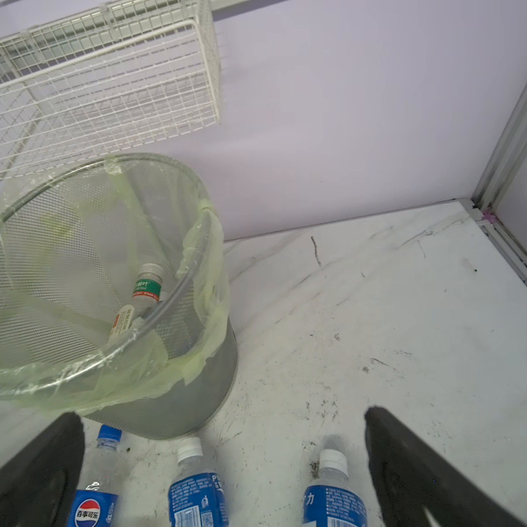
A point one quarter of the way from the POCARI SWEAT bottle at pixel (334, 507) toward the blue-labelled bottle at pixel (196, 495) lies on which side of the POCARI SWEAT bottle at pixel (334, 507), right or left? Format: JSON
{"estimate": "left"}
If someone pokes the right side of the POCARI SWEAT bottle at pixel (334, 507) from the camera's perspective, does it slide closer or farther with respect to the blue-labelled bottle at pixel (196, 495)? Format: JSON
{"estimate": "closer"}
